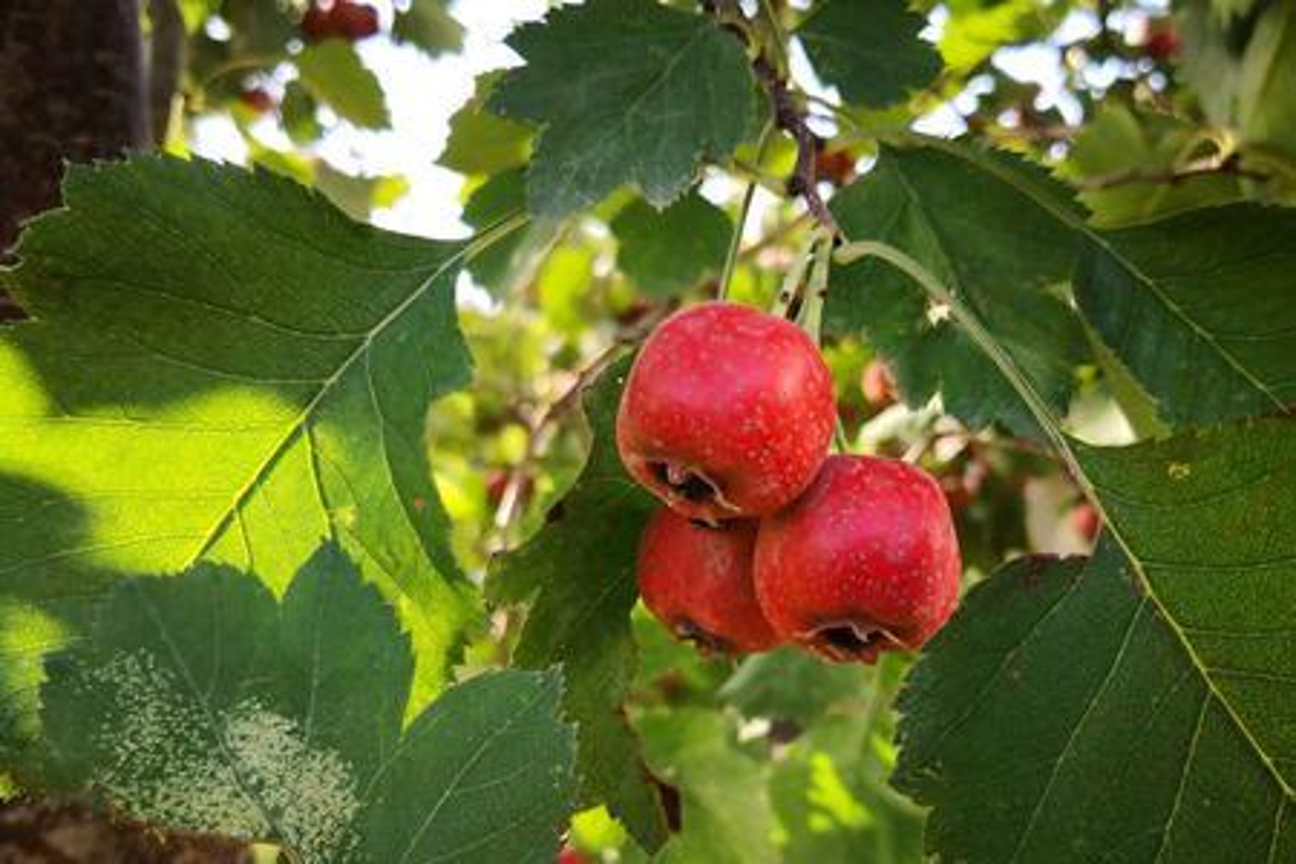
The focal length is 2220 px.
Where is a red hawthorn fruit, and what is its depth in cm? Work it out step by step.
Location: (727, 413)
Edge pixels: (655, 493), (799, 329)
Size in pixels = √((799 − 655)² + (493 − 329)²) = 218 px
Real size ≈ 2.1 cm
Depth = focal length × real size / size in pixels = 2220 × 2.1 / 218 = 21.4 cm
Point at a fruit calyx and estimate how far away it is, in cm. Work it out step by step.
Location: (851, 640)
Edge pixels: (799, 640), (908, 646)
Size in pixels = √((908 − 799)² + (646 − 640)²) = 109 px
Real size ≈ 1.1 cm
Depth = focal length × real size / size in pixels = 2220 × 1.1 / 109 = 22.4 cm
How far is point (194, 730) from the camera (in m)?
0.179
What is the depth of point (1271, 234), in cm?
26.9
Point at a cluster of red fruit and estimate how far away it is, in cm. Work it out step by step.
Location: (776, 499)
Edge pixels: (649, 338), (897, 649)
Size in pixels = √((897 − 649)² + (649 − 338)²) = 398 px
Real size ≈ 3.9 cm
Depth = focal length × real size / size in pixels = 2220 × 3.9 / 398 = 21.8 cm
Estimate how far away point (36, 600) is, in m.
0.214
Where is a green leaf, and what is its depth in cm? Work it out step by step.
Location: (591, 612)
Edge pixels: (603, 375), (649, 848)
Size in pixels = √((649 − 603)² + (848 − 375)²) = 475 px
Real size ≈ 5.3 cm
Depth = focal length × real size / size in pixels = 2220 × 5.3 / 475 = 24.8 cm
